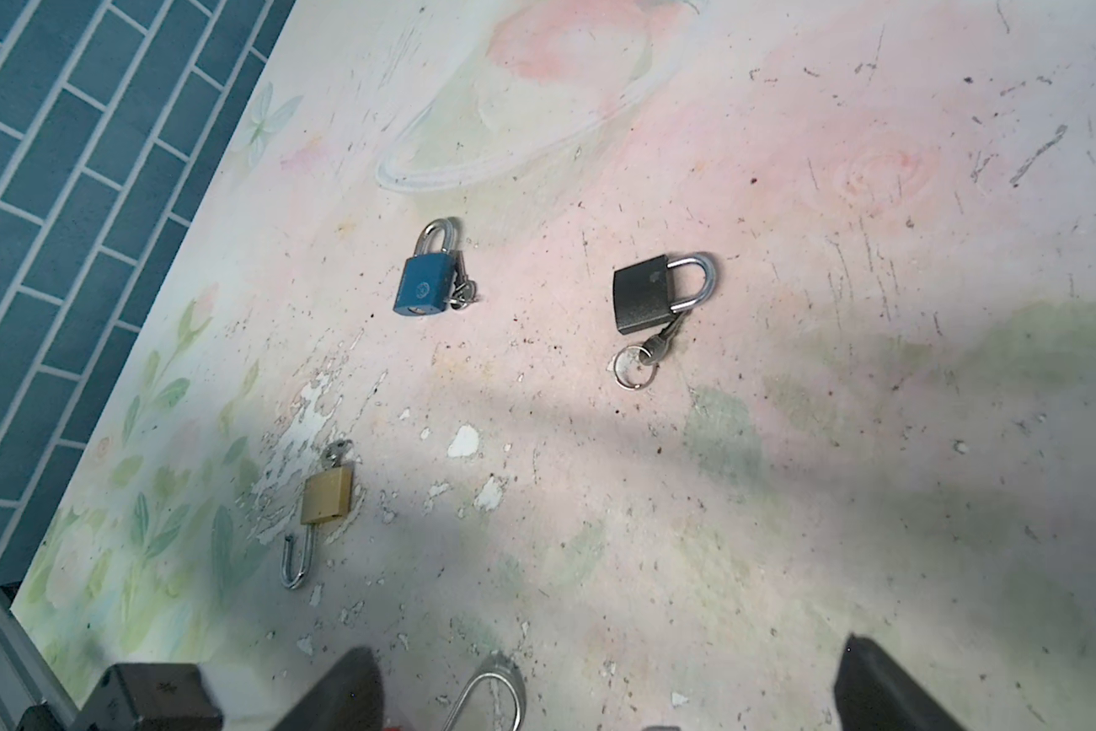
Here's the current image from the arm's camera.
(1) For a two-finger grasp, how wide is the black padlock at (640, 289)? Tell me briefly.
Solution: roughly 1.2 inches
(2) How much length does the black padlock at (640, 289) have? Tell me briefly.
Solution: Maybe 2.0 inches.
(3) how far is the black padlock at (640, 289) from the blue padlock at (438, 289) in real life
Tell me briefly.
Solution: About 5.6 inches apart.
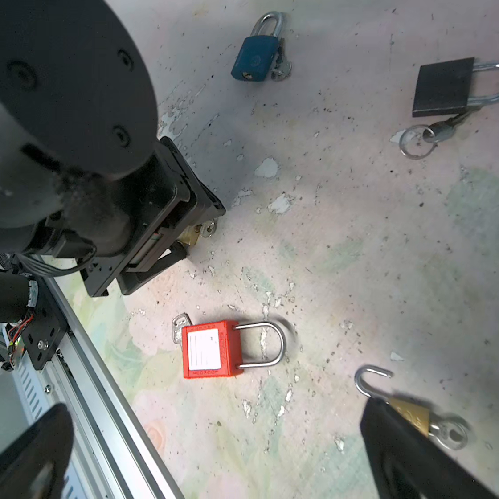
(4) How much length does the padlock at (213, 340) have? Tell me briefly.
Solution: Maybe 3.2 inches.
